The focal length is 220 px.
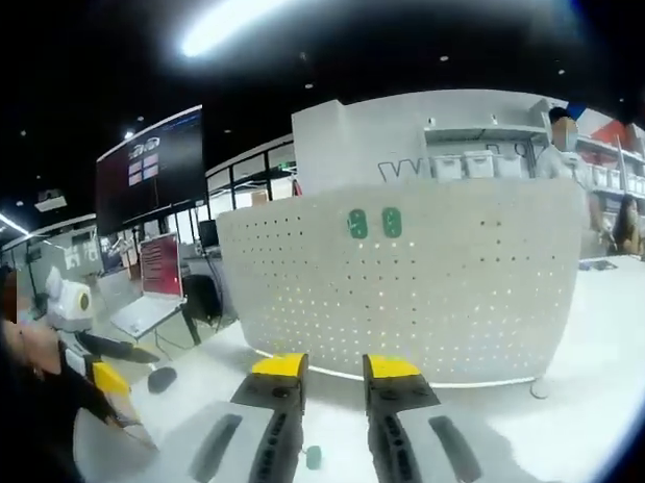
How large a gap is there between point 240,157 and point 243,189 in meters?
0.733

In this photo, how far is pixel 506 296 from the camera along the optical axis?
231 mm

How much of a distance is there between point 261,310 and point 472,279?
1.380 feet

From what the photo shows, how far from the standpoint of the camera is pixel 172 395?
329mm

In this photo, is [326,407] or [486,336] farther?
[326,407]

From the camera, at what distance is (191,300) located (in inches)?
90.19

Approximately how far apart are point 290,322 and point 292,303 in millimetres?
49

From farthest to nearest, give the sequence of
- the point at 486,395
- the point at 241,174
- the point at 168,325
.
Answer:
the point at 241,174 → the point at 168,325 → the point at 486,395

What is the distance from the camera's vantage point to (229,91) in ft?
6.488

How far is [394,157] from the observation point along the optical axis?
250.8 cm

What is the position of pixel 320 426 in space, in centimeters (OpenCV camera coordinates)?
(-0.7, 30.9, 27.3)

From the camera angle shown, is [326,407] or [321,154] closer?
[326,407]

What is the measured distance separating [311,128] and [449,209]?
2.940m

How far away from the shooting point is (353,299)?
13.77 inches

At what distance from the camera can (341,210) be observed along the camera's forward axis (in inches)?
12.94

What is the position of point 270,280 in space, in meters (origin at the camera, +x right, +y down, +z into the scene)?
(-0.104, 0.077, 0.428)

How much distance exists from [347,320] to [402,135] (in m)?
2.675

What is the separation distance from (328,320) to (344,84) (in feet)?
9.011

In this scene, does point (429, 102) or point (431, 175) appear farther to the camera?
point (429, 102)

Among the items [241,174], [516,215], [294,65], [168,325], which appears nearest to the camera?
[516,215]

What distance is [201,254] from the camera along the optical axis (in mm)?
2710

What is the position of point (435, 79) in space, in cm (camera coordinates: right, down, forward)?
(130.1, -195.9, 183.8)

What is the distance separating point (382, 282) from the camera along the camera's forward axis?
32.0 cm
